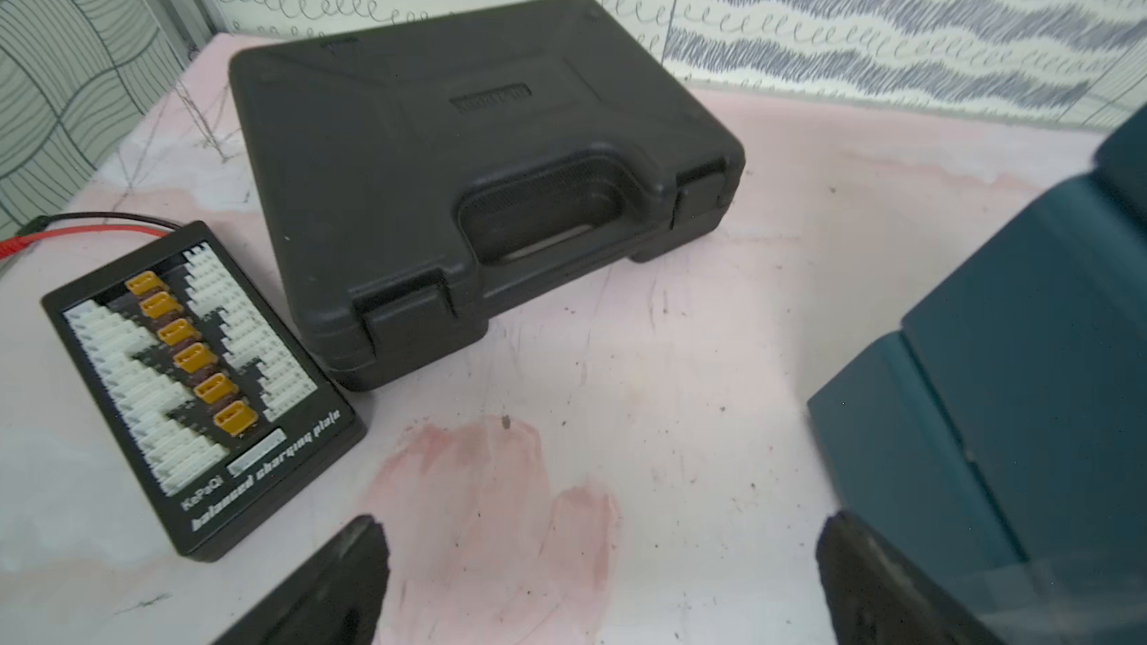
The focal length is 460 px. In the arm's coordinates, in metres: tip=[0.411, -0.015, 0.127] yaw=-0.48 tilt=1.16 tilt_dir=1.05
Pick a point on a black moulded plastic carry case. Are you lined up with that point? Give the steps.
Black moulded plastic carry case: pixel (455, 166)
Where the gripper would land if lowered straight down: (580, 607)
Gap right in the picture ≈ -0.068 m
Gap up in the picture ≈ 0.156 m
Picture right, in the arm's axes = (cos(yaw), sin(yaw)) = (cos(-0.48), sin(-0.48)) = (0.887, -0.462)
Picture up, in the arm's axes = (-sin(yaw), cos(yaw)) = (0.462, 0.887)
Move = gap right × picture right + gap up × picture up = -0.068 × (0.887, -0.462) + 0.156 × (0.462, 0.887) = (0.012, 0.170) m
Target = tip + move = (0.411, -0.015) + (0.012, 0.170) = (0.423, 0.155) m
Length of the move = √(0.012² + 0.170²) = 0.170 m
Lined up (within 0.02 m)? 0.170 ≥ 0.02, so no
